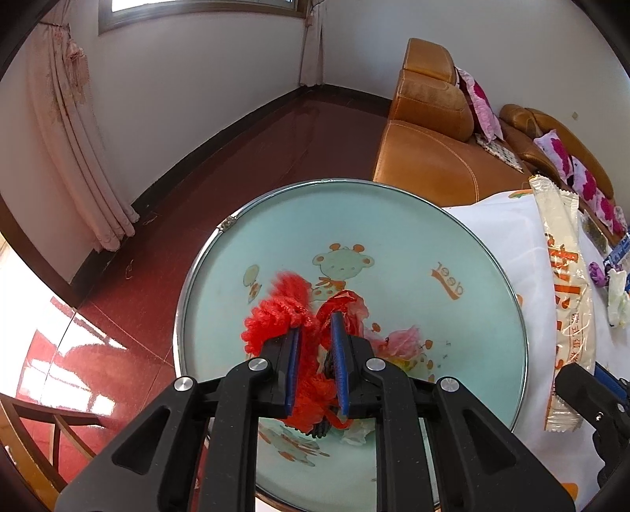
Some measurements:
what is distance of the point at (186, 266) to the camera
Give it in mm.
797 mm
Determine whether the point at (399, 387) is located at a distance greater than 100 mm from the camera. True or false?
false
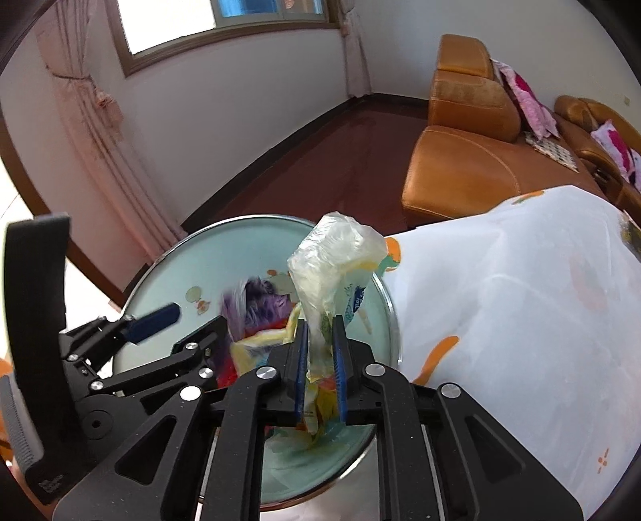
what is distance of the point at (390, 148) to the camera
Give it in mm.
1516 mm
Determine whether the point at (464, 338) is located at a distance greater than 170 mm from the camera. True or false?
false
